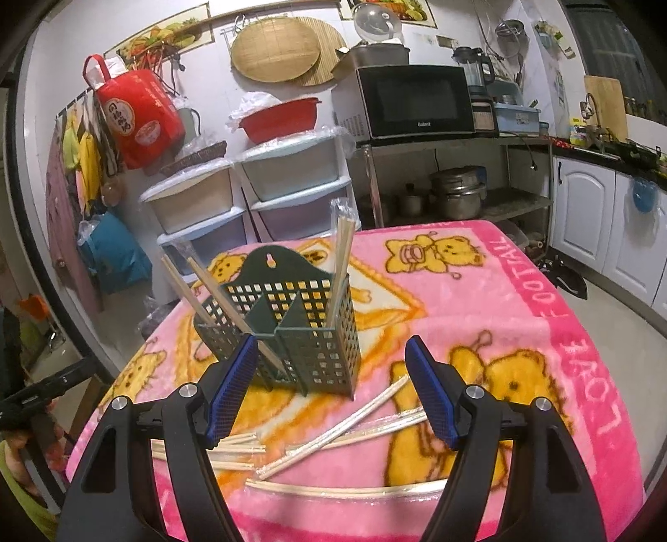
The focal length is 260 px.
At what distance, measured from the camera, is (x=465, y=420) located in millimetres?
63

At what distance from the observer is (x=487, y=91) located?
75.6cm

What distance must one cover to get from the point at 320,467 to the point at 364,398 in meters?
0.095

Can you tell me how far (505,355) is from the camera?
25.2cm

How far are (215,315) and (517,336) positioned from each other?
389 mm

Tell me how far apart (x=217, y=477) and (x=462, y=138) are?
1.093 metres

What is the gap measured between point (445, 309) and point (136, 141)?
41.91 inches

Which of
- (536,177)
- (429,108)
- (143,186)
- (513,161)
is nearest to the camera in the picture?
(429,108)

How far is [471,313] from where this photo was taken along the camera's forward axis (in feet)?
1.091

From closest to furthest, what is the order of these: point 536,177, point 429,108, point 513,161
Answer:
1. point 429,108
2. point 536,177
3. point 513,161

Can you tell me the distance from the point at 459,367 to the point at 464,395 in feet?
0.753

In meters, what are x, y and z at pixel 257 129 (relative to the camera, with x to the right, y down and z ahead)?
(-0.244, -0.456, 0.715)

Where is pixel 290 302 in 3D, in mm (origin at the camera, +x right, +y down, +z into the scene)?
(-52, 37, 305)

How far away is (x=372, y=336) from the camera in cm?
34.2

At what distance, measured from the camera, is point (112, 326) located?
1.011 meters

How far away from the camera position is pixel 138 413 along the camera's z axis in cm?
6.0

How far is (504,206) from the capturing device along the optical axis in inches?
41.55

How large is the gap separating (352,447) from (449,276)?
1.086ft

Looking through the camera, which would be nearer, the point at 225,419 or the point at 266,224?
the point at 225,419

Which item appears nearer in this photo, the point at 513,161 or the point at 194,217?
the point at 194,217

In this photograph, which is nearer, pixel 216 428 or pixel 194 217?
pixel 216 428

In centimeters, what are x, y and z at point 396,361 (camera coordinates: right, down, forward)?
(7.7, 11.1, 29.7)

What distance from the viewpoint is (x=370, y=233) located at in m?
0.674
